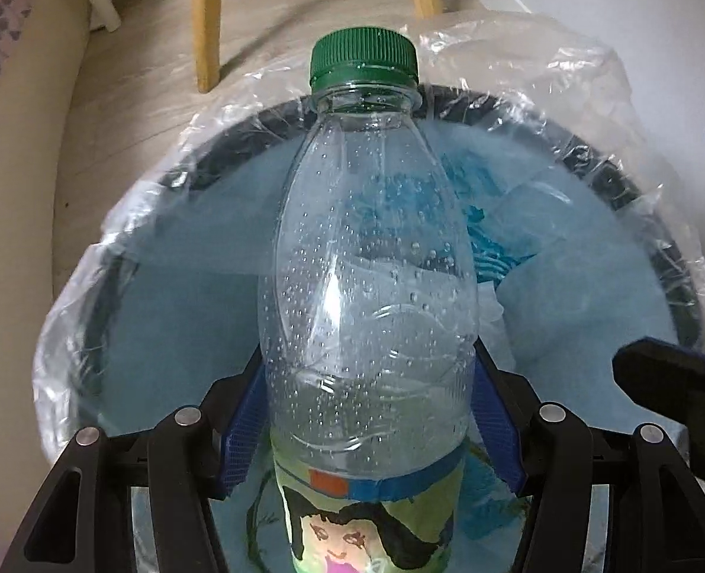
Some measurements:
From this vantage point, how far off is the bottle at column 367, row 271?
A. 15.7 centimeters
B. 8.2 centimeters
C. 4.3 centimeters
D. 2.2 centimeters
B

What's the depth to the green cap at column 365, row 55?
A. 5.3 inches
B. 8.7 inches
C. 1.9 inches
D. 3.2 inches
D

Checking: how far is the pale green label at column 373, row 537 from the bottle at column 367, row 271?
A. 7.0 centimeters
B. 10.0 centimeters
A

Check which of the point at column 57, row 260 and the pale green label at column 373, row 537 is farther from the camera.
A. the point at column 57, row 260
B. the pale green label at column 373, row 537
A

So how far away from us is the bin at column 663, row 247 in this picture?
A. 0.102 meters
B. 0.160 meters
A

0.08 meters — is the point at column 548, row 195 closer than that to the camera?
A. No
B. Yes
A

